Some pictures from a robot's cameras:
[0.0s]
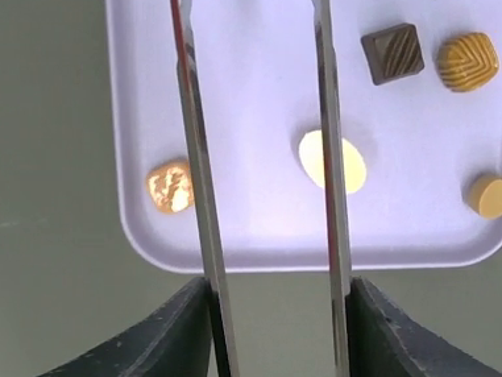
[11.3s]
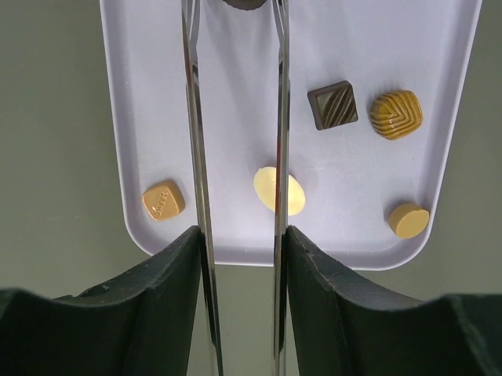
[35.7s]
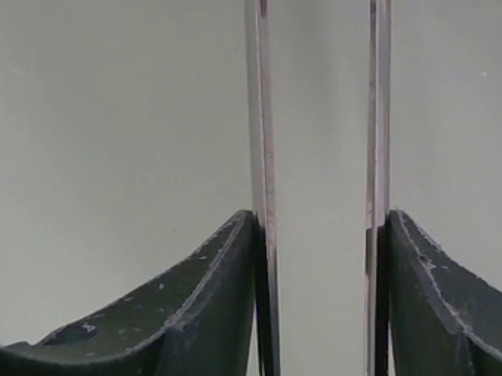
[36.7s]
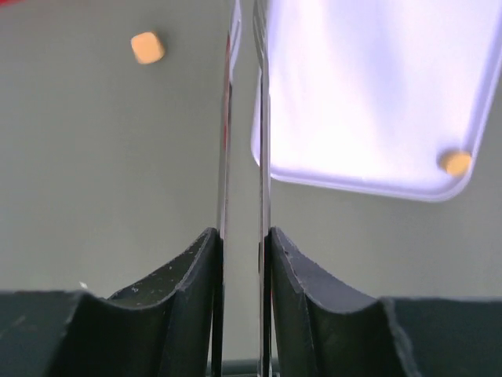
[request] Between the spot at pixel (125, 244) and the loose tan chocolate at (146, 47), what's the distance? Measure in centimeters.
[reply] 22.1
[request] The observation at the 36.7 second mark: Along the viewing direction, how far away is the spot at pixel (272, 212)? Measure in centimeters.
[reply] 34.3
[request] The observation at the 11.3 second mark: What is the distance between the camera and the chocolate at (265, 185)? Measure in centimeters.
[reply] 21.2
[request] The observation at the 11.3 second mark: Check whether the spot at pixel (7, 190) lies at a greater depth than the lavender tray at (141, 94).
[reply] Yes.
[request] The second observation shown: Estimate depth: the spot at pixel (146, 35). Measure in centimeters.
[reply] 19.5
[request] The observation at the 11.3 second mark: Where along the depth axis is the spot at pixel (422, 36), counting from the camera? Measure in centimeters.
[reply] 18.9
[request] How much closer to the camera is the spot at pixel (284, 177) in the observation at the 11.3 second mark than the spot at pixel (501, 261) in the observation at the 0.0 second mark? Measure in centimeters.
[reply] 8.3
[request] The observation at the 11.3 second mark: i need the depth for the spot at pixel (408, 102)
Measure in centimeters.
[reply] 18.7
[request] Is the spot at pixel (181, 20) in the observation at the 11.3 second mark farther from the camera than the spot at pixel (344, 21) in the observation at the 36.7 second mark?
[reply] No.
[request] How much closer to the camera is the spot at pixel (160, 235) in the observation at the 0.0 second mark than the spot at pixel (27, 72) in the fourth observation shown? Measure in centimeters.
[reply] 4.5
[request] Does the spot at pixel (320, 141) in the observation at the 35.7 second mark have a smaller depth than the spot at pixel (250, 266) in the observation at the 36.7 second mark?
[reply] Yes.
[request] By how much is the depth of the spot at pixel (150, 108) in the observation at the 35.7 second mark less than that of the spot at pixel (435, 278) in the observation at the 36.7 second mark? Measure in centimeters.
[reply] 9.9
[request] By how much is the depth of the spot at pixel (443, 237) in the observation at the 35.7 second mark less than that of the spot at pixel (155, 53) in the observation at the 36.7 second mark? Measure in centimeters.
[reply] 5.4
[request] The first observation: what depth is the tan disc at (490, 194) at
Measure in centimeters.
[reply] 27.4
